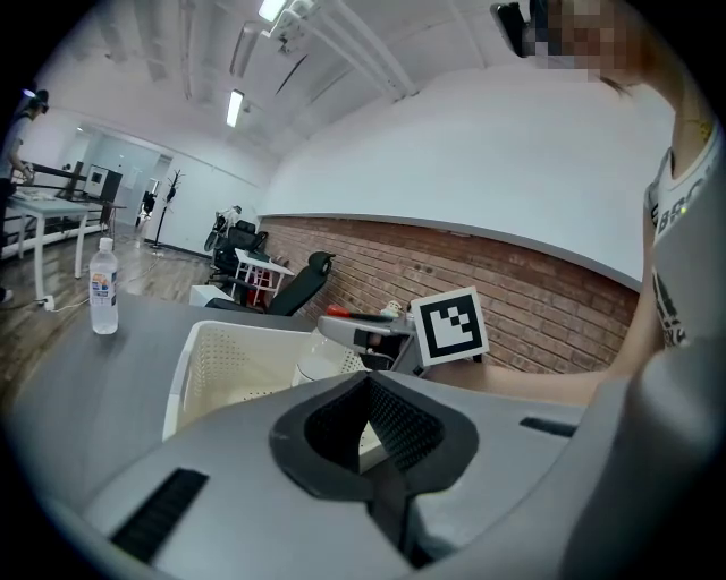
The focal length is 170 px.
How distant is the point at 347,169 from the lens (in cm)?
139.2

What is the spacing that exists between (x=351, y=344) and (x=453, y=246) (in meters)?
0.85

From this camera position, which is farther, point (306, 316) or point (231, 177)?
point (231, 177)

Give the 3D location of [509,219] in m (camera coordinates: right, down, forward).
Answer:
(0.603, -0.284, 0.555)

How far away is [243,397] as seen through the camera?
263 millimetres

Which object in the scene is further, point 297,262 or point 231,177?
point 231,177

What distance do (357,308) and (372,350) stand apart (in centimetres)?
99.4

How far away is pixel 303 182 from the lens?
6.681 feet

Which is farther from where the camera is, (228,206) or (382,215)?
(228,206)

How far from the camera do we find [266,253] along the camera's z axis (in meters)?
2.86

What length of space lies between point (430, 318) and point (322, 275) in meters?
1.03

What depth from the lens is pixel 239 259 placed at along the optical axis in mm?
1497

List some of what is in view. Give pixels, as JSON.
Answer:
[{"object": "basket", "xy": [209, 373]}]

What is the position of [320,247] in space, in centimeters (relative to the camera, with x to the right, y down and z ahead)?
(-42.4, -39.7, 163.3)

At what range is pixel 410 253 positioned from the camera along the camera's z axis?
993 millimetres

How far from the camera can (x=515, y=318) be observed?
58.9 centimetres

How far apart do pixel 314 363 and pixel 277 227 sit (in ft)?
10.23

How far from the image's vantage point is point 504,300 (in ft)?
2.08
